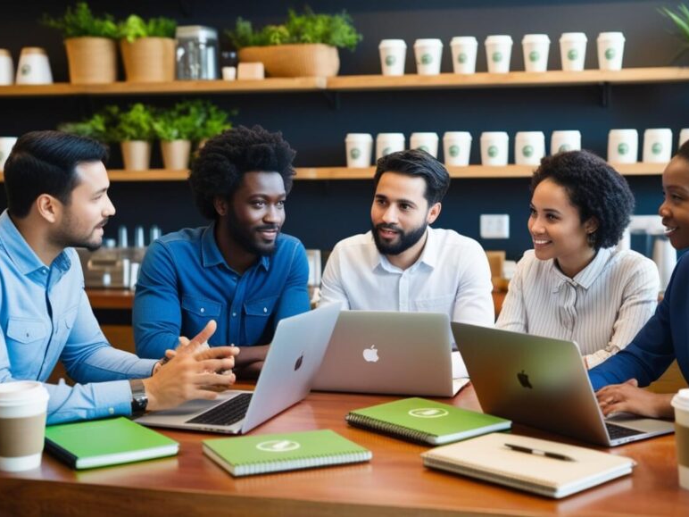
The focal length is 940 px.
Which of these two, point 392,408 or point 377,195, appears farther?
point 377,195

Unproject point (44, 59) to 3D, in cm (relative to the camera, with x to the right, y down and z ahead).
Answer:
(-132, -88, 419)

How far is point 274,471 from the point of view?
54.6 inches

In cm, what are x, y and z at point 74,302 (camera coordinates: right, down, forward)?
(-60, 10, 210)

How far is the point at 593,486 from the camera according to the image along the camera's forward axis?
1.29m

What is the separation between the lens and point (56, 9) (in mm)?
4358

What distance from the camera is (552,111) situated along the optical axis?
394 cm

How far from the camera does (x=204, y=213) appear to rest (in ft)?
8.36

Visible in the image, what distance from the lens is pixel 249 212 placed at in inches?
93.5

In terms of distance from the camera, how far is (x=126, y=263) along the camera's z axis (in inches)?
157

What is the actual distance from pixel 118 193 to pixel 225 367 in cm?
286

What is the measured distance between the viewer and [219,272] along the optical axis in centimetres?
242

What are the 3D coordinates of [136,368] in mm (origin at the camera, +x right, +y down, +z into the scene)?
(-453, 239, 2062)

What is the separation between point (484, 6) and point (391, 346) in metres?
2.48

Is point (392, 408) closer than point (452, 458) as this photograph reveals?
No

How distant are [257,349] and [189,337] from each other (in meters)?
0.35

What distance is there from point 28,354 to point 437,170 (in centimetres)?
117

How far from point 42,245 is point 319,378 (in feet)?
2.11

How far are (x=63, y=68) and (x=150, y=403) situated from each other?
308cm

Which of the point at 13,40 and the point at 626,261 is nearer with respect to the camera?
the point at 626,261

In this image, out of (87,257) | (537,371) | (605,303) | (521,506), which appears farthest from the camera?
(87,257)

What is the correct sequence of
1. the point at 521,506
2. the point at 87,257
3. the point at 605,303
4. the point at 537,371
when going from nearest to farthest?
the point at 521,506, the point at 537,371, the point at 605,303, the point at 87,257

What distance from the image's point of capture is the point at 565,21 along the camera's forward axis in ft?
12.8
